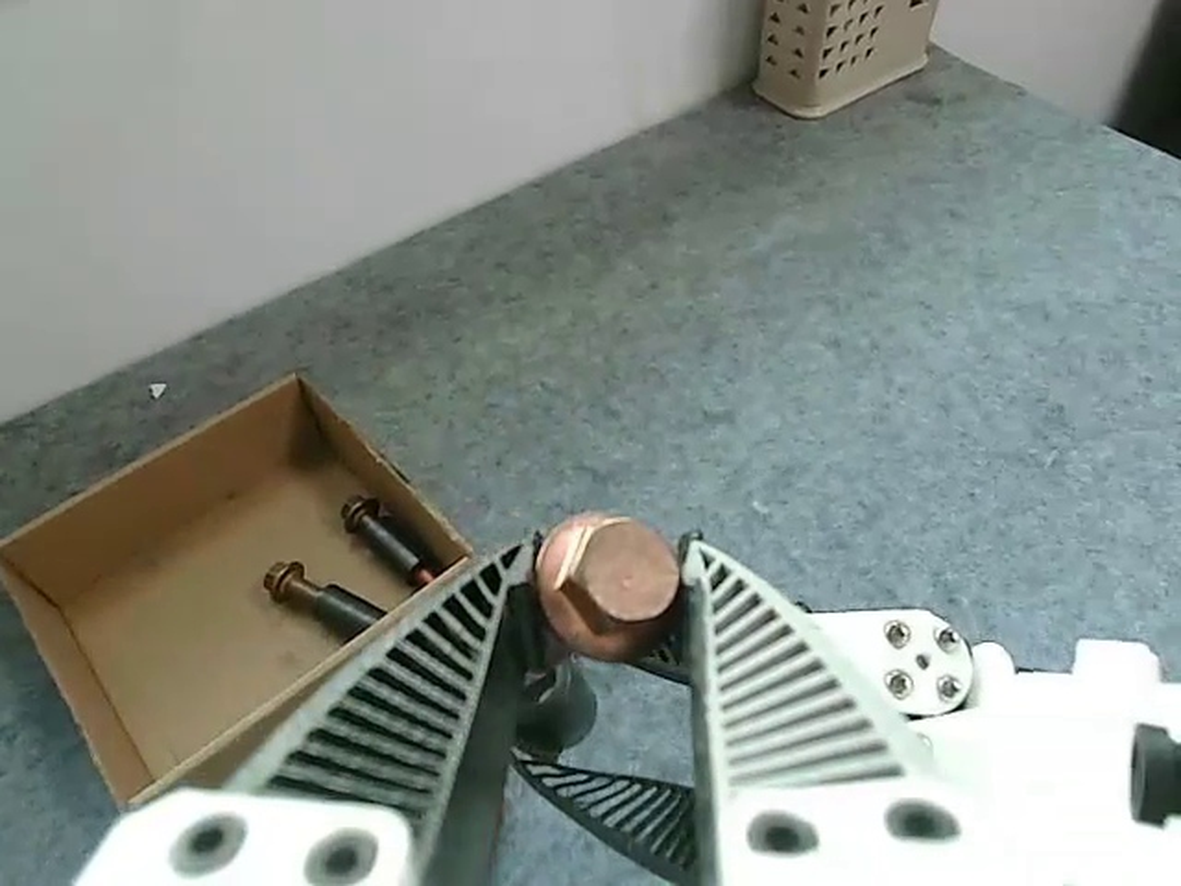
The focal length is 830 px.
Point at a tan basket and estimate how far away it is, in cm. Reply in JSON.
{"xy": [831, 54], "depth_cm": 61.6}
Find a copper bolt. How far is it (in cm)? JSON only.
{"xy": [609, 576], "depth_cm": 11.5}
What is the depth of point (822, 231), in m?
0.569
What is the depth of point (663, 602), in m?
0.115
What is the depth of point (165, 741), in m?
0.351
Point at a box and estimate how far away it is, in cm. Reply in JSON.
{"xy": [174, 659], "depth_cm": 37.4}
